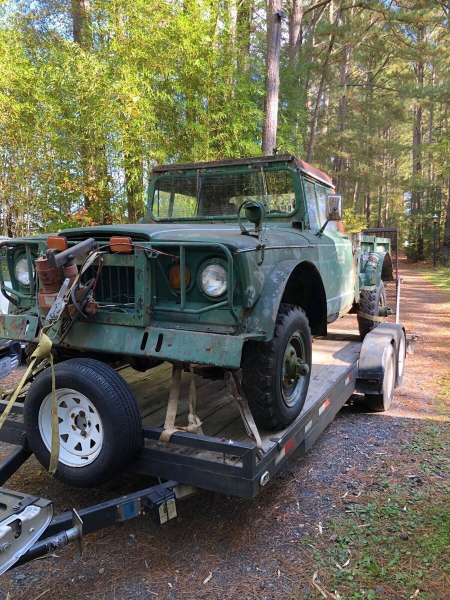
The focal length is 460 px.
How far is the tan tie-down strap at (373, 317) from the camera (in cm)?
592.2
